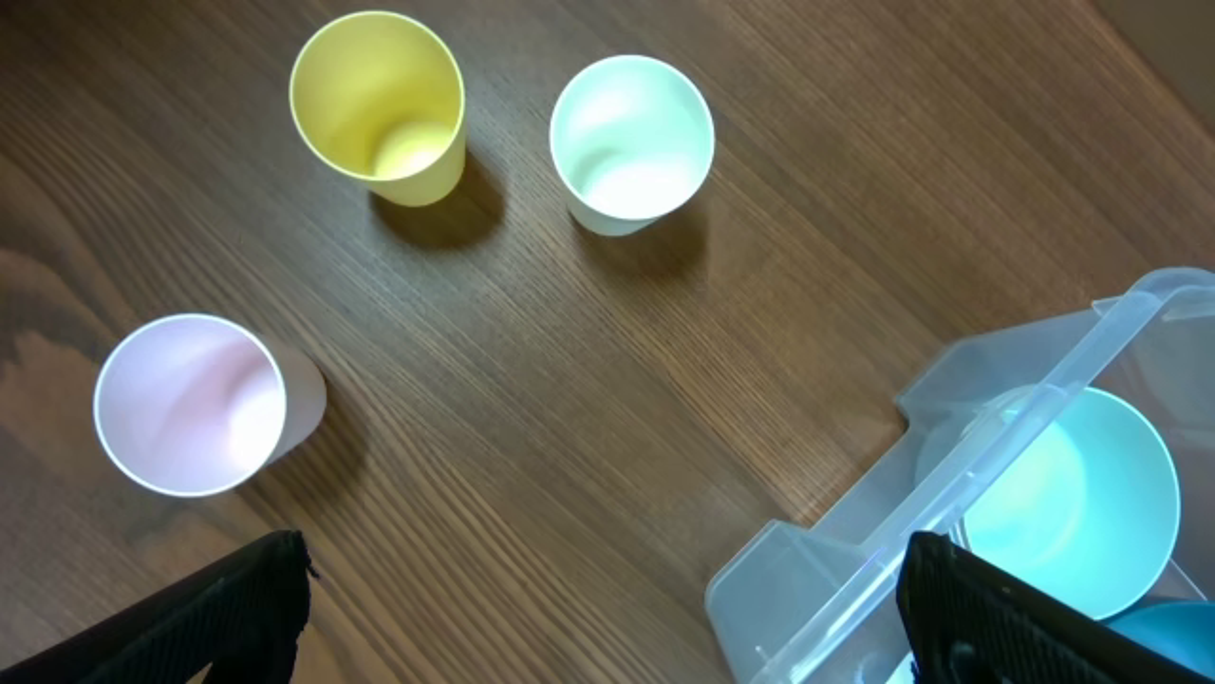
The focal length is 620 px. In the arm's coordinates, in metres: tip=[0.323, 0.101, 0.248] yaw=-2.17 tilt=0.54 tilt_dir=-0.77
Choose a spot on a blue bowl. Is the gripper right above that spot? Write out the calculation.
Blue bowl: at (1170, 627)
Where the gripper would land: (558, 434)
Gap right in the image ≈ 0.322 m
Gap up in the image ≈ -0.096 m
Image right, in the arm's axes = (cos(yaw), sin(yaw)) = (cos(-2.17), sin(-2.17)) = (-0.564, -0.826)
Image up, in the arm's axes = (-sin(yaw), cos(yaw)) = (0.826, -0.564)
Move = gap right × image right + gap up × image up = 0.322 × (-0.564, -0.826) + (-0.096) × (0.826, -0.564) = (-0.261, -0.212) m
Goal = tip + move = (0.323, 0.101) + (-0.261, -0.212) = (0.062, -0.111) m
Length of the move = √((-0.261)² + (-0.212)²) = 0.336 m
Lined up (within 0.02 m)? 0.336 ≥ 0.02, so no
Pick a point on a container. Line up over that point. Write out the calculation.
Container: at (769, 595)
Where the gripper would land: (558, 434)
Gap right in the image ≈ 0.110 m
Gap up in the image ≈ -0.080 m
Image right, in the arm's axes = (cos(yaw), sin(yaw)) = (cos(-2.17), sin(-2.17)) = (-0.564, -0.826)
Image up, in the arm's axes = (-sin(yaw), cos(yaw)) = (0.826, -0.564)
Move = gap right × image right + gap up × image up = 0.110 × (-0.564, -0.826) + (-0.080) × (0.826, -0.564) = (-0.128, -0.046) m
Goal = tip + move = (0.323, 0.101) + (-0.128, -0.046) = (0.195, 0.055) m
Length of the move = √((-0.128)² + (-0.046)²) = 0.136 m
Lined up to begin with (within 0.02 m)? 0.136 ≥ 0.02, so no
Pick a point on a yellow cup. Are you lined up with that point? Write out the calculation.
Yellow cup: at (376, 84)
Where the gripper would land: (558, 434)
Gap right in the image ≈ -0.098 m
Gap up in the image ≈ 0.180 m
Image right, in the arm's axes = (cos(yaw), sin(yaw)) = (cos(-2.17), sin(-2.17)) = (-0.564, -0.826)
Image up, in the arm's axes = (-sin(yaw), cos(yaw)) = (0.826, -0.564)
Move = gap right × image right + gap up × image up = -0.098 × (-0.564, -0.826) + 0.180 × (0.826, -0.564) = (0.204, -0.021) m
Goal = tip + move = (0.323, 0.101) + (0.204, -0.021) = (0.527, 0.080) m
Length of the move = √(0.204² + (-0.021)²) = 0.205 m
Lined up (within 0.02 m)? 0.205 ≥ 0.02, so no
